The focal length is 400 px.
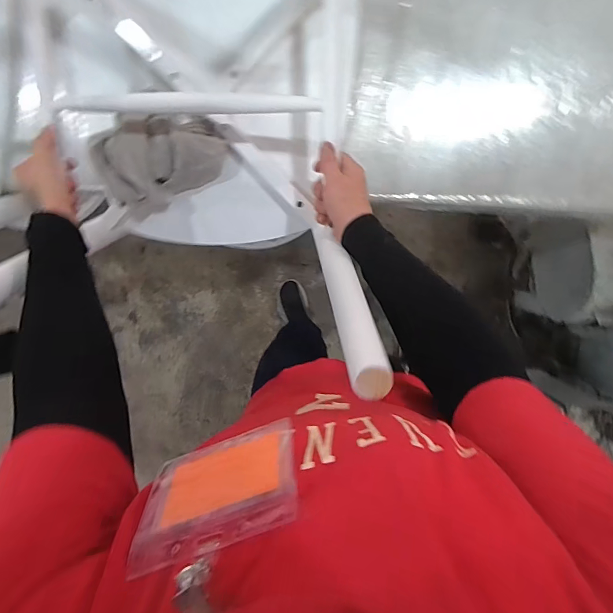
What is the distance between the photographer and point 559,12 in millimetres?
633

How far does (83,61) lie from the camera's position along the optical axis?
62.9 centimetres

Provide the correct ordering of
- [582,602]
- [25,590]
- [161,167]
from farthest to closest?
1. [161,167]
2. [25,590]
3. [582,602]

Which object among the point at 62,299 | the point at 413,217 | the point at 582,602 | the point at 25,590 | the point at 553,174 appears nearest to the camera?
the point at 582,602

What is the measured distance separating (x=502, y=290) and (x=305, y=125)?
101.0 cm

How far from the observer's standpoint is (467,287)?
4.579 feet

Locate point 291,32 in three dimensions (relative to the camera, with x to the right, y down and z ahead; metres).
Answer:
(-0.022, -0.405, 0.591)

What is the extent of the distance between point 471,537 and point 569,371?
1145 mm

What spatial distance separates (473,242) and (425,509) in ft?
4.225

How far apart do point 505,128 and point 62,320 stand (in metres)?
0.706

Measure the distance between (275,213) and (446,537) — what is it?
0.551m

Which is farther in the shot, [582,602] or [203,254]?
[203,254]

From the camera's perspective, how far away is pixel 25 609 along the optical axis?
207 millimetres

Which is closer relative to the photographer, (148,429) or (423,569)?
(423,569)

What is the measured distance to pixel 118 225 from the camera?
2.124 feet

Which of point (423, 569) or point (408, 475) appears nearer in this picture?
point (423, 569)

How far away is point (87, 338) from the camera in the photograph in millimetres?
431

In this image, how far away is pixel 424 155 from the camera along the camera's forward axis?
675 millimetres

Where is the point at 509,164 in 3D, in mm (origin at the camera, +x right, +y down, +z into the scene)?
(341, -239, 672)

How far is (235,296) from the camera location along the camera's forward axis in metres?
1.400

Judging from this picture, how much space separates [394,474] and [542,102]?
0.685 m

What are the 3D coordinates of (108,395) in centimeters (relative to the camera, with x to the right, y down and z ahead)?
(-20.7, 9.3, 41.7)

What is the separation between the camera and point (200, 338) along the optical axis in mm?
1454
